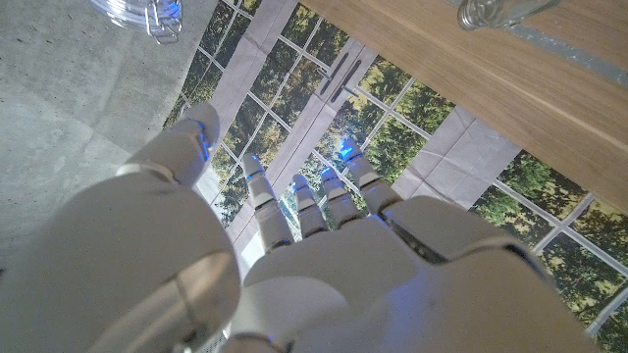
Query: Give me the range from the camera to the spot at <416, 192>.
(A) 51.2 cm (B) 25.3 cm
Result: A
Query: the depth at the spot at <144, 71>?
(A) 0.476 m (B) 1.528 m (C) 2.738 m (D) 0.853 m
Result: D
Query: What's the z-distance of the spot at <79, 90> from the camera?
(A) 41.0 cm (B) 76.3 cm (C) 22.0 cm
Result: B
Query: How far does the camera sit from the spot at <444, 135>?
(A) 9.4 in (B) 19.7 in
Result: B
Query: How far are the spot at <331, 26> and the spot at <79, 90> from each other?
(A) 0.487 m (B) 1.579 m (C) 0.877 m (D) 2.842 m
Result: C
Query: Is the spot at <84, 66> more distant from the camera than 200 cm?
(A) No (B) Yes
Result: A
